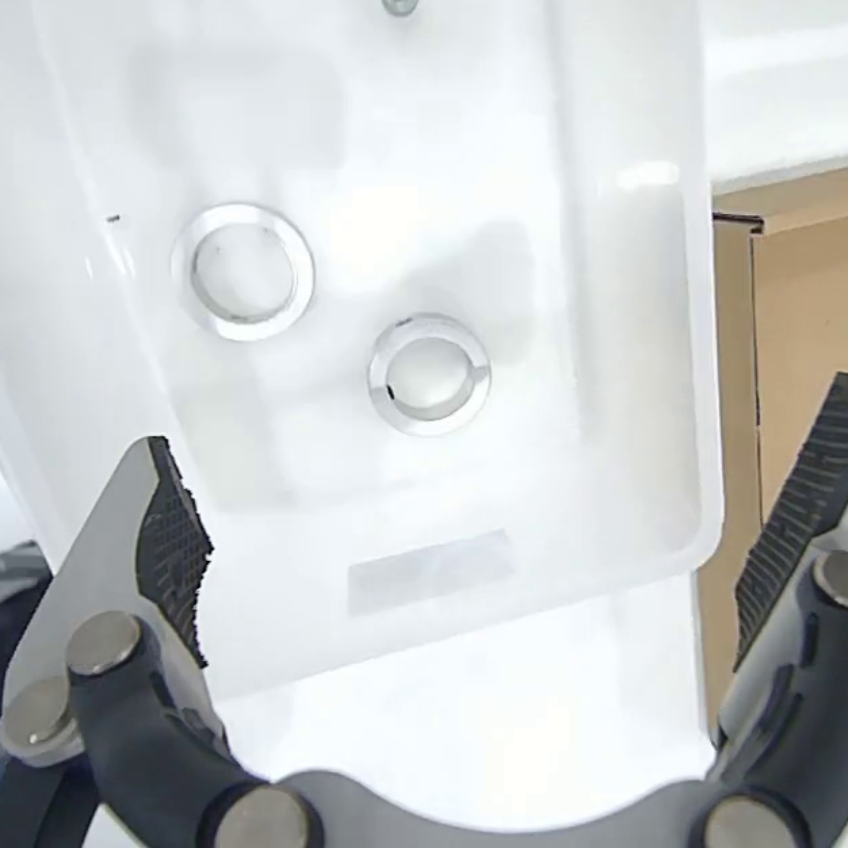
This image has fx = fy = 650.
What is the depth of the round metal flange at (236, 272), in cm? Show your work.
Physical size ≈ 5.0 cm
Edges: (172, 272), (313, 272)
Size in pixels = 313 - 172 = 141 px
Depth = focal length · physical size / size in pixels = 650 · 5.0 / 141 = 23.0 cm
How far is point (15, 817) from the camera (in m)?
0.07
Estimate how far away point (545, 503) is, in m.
0.31
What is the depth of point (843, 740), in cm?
6.7
